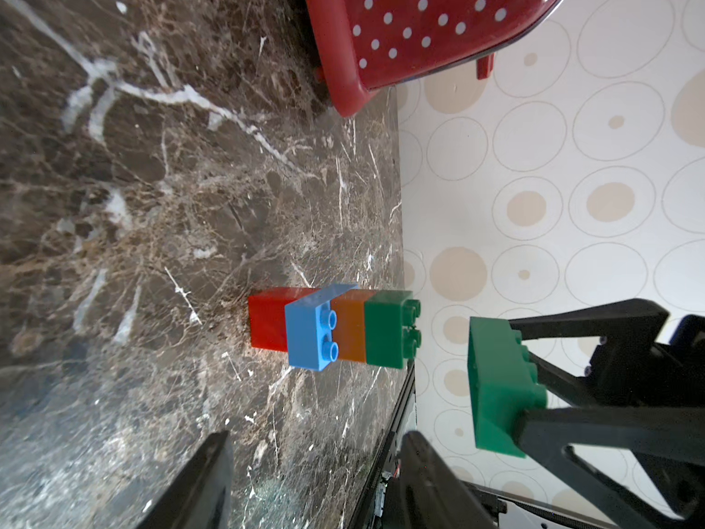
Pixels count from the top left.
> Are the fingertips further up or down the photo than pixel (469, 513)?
Up.
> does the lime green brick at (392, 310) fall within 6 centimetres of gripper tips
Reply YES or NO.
NO.
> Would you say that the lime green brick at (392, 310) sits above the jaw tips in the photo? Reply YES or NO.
YES.
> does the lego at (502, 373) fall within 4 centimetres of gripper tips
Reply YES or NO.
NO.
